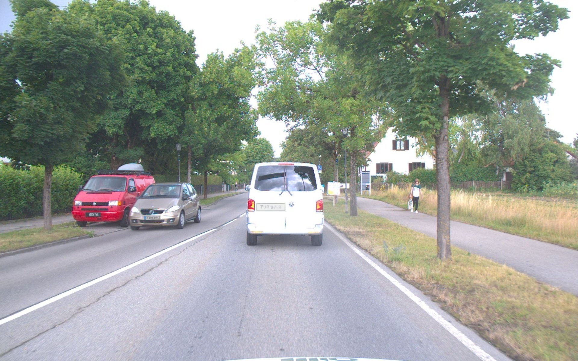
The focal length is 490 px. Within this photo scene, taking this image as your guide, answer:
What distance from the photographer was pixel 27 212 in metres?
20.7

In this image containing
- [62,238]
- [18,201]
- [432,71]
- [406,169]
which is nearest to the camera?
[432,71]

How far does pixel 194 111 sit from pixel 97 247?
22.9 meters

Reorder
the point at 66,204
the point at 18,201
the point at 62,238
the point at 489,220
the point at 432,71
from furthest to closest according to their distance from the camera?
the point at 66,204
the point at 18,201
the point at 489,220
the point at 62,238
the point at 432,71

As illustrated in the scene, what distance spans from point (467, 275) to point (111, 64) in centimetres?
1155

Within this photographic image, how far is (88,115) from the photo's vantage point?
49.0ft

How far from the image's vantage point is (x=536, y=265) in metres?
9.23

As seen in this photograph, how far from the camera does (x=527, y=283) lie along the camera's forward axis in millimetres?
7364

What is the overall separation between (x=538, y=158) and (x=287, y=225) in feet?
153

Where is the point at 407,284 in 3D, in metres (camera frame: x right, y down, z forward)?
(1.76, 1.58, 7.52)

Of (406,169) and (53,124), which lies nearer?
(53,124)

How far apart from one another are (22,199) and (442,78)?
58.3 feet

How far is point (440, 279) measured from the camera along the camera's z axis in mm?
7504

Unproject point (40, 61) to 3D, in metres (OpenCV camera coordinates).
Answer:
(-6.22, -2.71, 11.93)

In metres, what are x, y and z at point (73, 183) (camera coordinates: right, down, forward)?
(-11.04, 0.30, 24.28)

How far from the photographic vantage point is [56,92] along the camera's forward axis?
41.9ft

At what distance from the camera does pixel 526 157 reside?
167ft

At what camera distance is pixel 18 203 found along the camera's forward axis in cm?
1959

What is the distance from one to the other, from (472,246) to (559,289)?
4863mm

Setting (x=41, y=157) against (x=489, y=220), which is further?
(x=489, y=220)

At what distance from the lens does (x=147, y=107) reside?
30.3 m

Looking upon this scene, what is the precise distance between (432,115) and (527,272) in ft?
10.0

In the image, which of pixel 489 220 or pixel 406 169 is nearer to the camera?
pixel 489 220
